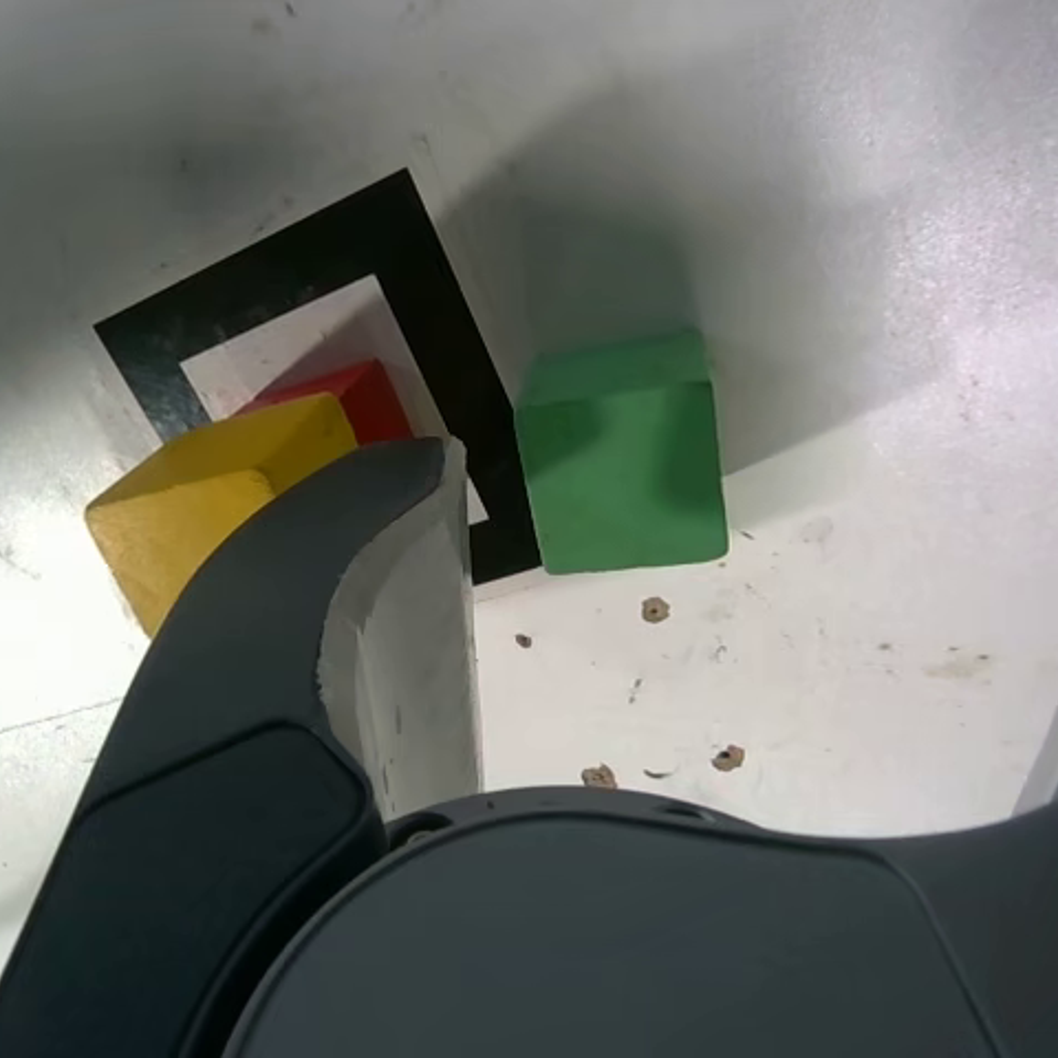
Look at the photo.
how far between the green block at pixel (616, 419) and the cube at pixel (168, 512)
Measure in m.
roughly 0.086 m
Edge to edge, how wide is the green block at pixel (616, 419) (m)?
roughly 0.039 m
